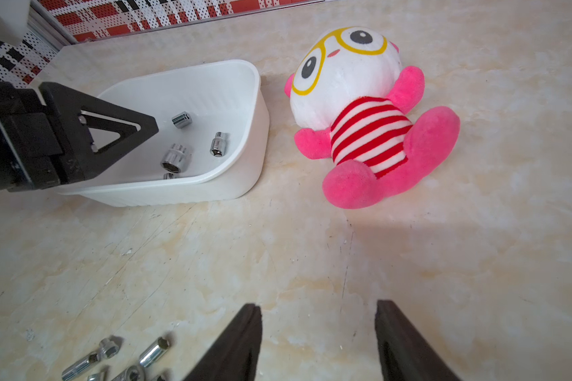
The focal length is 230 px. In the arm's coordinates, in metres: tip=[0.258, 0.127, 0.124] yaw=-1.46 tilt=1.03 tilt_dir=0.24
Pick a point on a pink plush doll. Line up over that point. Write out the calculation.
Pink plush doll: pixel (352, 93)
Spot straight below the gripper: (342, 331)
Gap right in the image ≈ 0.027 m
Gap up in the image ≈ 0.170 m
Image right, in the arm's axes = (cos(yaw), sin(yaw)) = (cos(-1.46), sin(-1.46)) = (0.111, -0.994)
Image up, in the arm's axes = (-sin(yaw), cos(yaw)) = (0.994, 0.111)
Move = gap right · image right + gap up · image up = 0.027 · (0.111, -0.994) + 0.170 · (0.994, 0.111) = (0.172, -0.008) m
Goal = tip + move = (0.258, 0.127) + (0.172, -0.008) = (0.430, 0.119) m
Length of the move = √(0.172² + (-0.008)²) = 0.172 m
Lined up before the move (within 0.02 m)? 0.172 ≥ 0.02, so no
